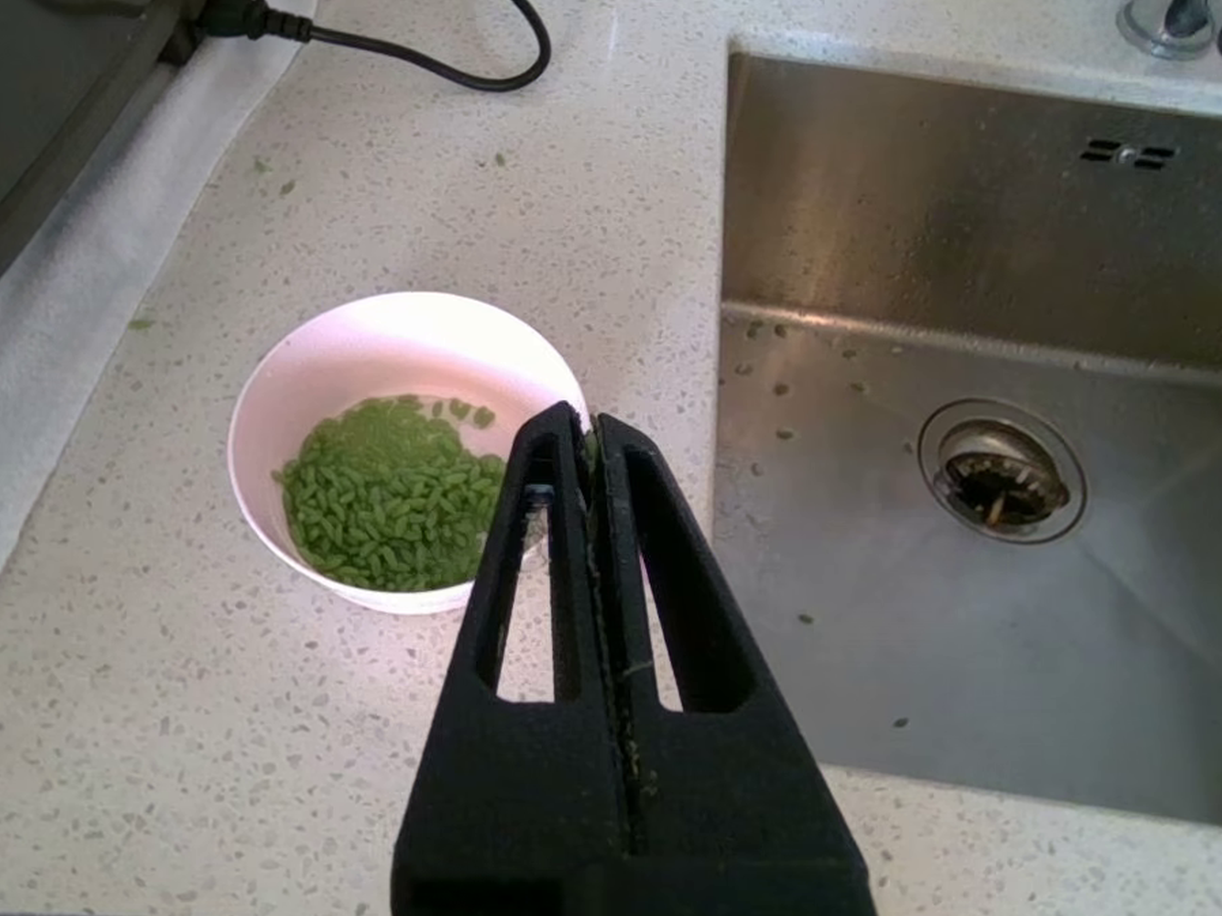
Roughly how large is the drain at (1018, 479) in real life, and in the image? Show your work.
Physical size ≈ 10.5 cm
Edges: (923, 432), (1081, 511)
Size in the image = √((1081 - 923)² + (511 - 432)²) = 177 px
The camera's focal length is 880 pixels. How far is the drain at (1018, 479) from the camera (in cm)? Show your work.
Distance from the camera = focal length · physical size / size in the image = 880 · 10.5 / 177 = 52.2 cm
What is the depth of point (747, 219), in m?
0.553
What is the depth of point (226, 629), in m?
0.296
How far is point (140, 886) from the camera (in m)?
0.258
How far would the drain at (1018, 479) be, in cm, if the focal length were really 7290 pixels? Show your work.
Distance from the camera = focal length · physical size / size in the image = 7290 · 10.5 / 177 = 432.5 cm
